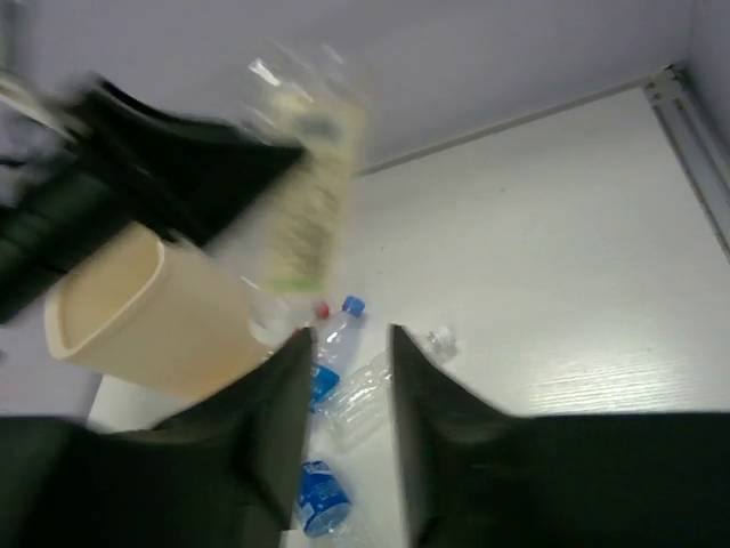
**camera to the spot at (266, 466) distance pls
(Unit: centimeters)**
7.5

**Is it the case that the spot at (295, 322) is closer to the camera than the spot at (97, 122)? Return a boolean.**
false

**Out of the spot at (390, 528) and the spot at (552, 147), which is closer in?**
spot at (390, 528)

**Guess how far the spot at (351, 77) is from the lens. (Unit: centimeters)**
75.8

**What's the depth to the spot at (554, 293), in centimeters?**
59.6

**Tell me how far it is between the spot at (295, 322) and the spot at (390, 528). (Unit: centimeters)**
33.3

